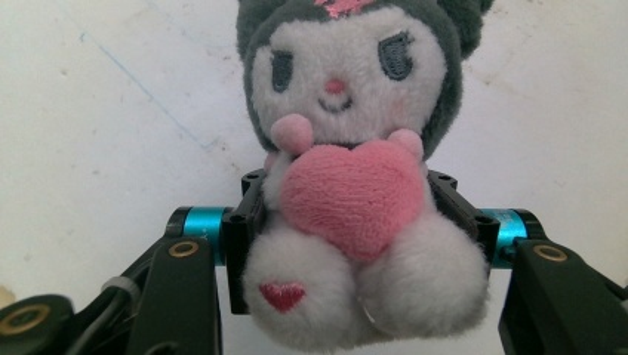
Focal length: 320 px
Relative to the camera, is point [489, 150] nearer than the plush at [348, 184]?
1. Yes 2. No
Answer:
2.
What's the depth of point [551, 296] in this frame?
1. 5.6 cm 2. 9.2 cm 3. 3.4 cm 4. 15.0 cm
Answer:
1.
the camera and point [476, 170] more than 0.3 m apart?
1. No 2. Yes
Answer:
1.
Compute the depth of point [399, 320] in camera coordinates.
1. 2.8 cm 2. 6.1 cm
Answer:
2.
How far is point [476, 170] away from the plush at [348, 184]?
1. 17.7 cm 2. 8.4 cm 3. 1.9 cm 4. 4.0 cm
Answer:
1.
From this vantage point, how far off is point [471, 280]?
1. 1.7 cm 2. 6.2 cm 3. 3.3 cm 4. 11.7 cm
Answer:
2.
